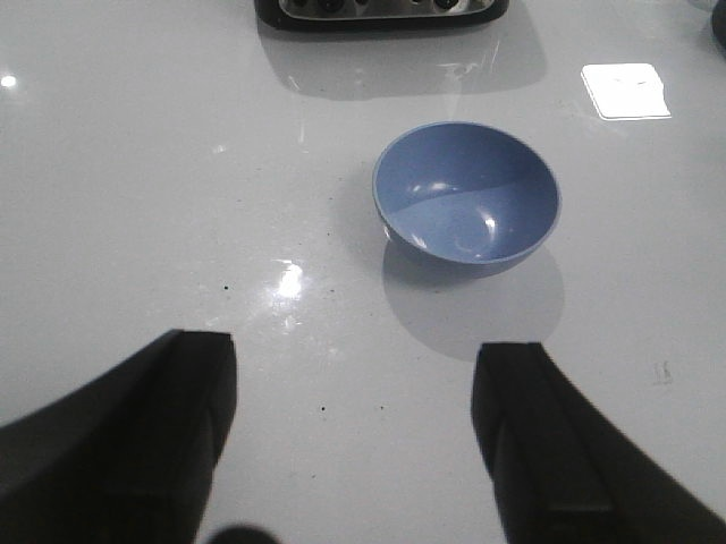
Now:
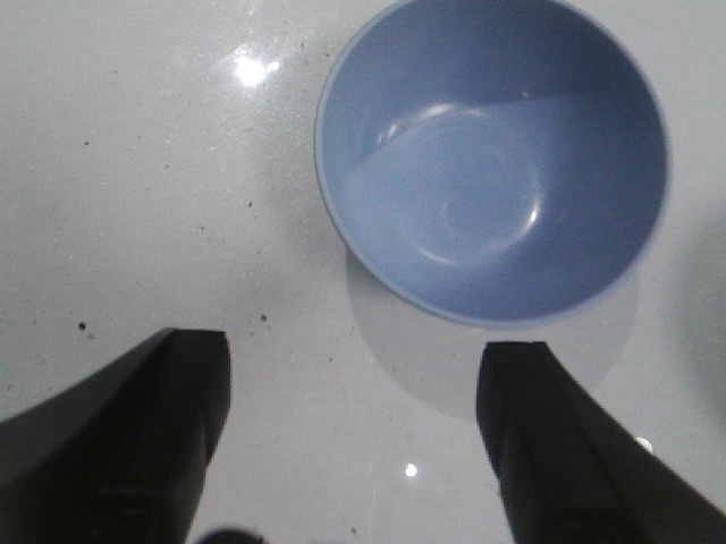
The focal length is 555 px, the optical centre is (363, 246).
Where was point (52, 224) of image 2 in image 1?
[213, 239]
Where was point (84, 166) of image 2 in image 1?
[235, 212]
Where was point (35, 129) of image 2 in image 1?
[210, 194]
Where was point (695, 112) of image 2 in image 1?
[592, 202]
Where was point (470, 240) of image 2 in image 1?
[457, 259]
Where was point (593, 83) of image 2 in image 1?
[521, 171]
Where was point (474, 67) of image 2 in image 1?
[458, 167]
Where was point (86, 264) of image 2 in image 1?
[230, 259]
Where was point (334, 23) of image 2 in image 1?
[379, 152]
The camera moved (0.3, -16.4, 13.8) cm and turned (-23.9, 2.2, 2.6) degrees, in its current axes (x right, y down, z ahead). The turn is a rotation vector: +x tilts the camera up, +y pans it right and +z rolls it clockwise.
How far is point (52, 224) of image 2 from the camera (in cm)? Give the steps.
Match in image 1: (213, 239)
Lens distortion: small
Corrected for the turn = (213, 239) rotated by (23.9, -2.2, -2.6) degrees = (168, -1)
Parallax in y = -1 - 224 = -225 px
Pixels from centre = -1 - 246 = -247 px
Depth = (focal length * move down - pixels from centre * move ahead) / parallax = (555 * (-16.4) - (-247) * 13.8) / (-225) = (-9102 - (-3408.6)) / (-225) = -5693.4 / (-225) = 25.3 cm
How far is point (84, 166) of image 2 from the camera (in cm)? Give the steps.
Match in image 1: (235, 212)
Lens distortion: small
Corrected for the turn = (235, 212) rotated by (23.9, -2.2, -2.6) degrees = (187, -36)
Parallax in y = -36 - 166 = -202 px
Pixels from centre = -36 - 246 = -282 px
Depth = (focal length * move down - pixels from centre * move ahead) / parallax = (555 * (-16.4) - (-282) * 13.8) / (-202) = (-9102 - (-3891.6)) / (-202) = -5210.4 / (-202) = 25.8 cm
